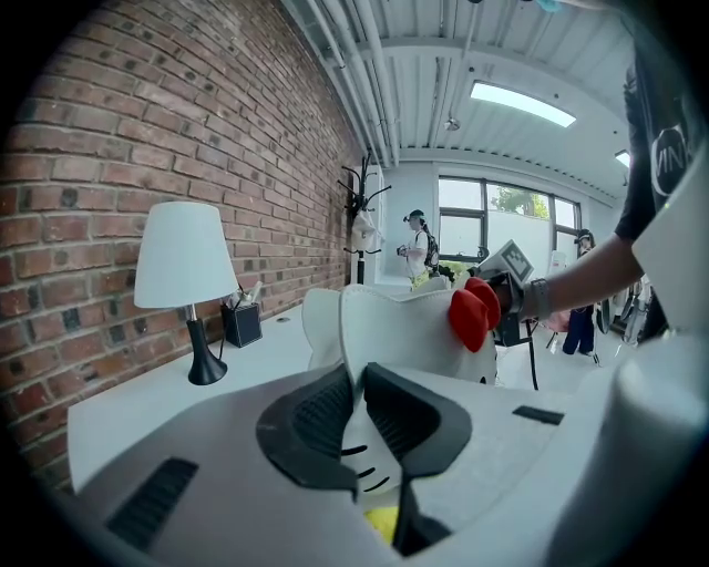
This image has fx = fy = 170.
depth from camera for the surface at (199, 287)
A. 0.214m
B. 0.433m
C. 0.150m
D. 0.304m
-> A
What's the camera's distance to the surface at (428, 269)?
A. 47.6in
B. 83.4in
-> B
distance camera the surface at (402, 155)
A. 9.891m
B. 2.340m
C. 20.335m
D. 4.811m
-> B
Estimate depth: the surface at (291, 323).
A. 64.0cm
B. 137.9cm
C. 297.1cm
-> A
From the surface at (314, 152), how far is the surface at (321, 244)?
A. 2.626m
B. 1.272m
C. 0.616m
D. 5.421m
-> C
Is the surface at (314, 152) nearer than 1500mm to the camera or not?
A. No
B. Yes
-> B
